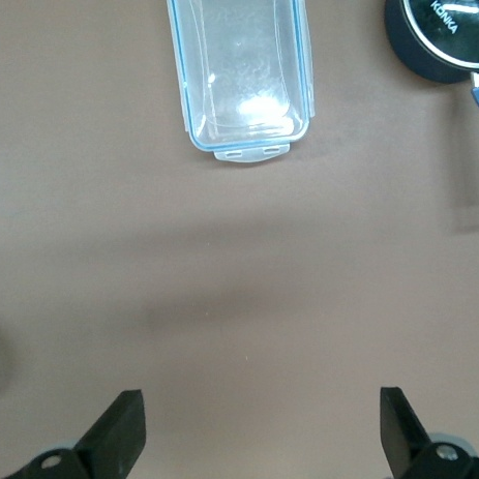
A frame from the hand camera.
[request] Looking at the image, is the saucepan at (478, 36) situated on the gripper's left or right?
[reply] right
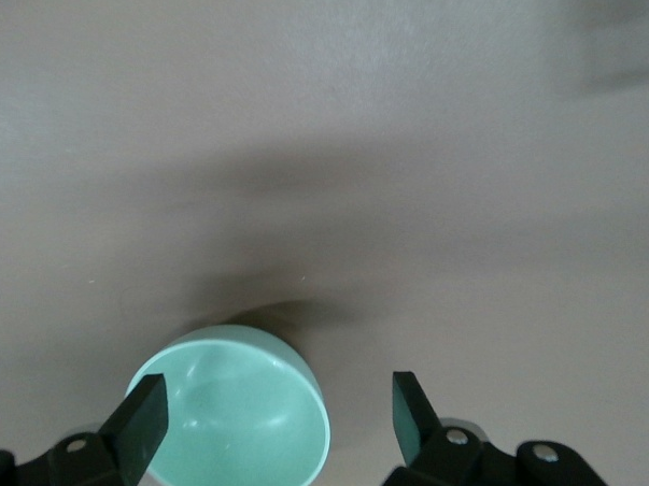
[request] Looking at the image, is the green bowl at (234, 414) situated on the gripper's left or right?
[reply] left
